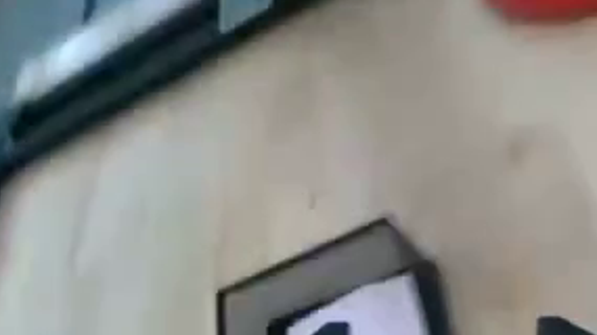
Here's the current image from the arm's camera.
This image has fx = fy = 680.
Q: Compare the depth of pixel (42, 250) and pixel (551, 315). Which is farther?
(A) pixel (42, 250) (B) pixel (551, 315)
A: A
Q: So which is further, pixel (503, 333) or pixel (246, 82)?
(A) pixel (246, 82) (B) pixel (503, 333)
A: A
Q: How far into the scene is pixel (145, 91), counting from the camera?
(A) 8.2 cm (B) 59.5 cm (C) 15.9 cm (D) 30.8 cm
A: B
Q: How far are pixel (246, 82) and pixel (101, 275) from each other?
(A) 6.9 cm (B) 4.3 cm (C) 17.7 cm (D) 11.1 cm
A: C
Q: How far off is pixel (214, 122) from whoever took this picture?
(A) 104.5 cm (B) 74.1 cm (C) 52.6 cm
A: C
Q: Length of the straight line joining pixel (145, 91) and pixel (214, 122)?
(A) 9.9 cm (B) 5.5 cm (C) 17.9 cm (D) 32.4 cm
A: A
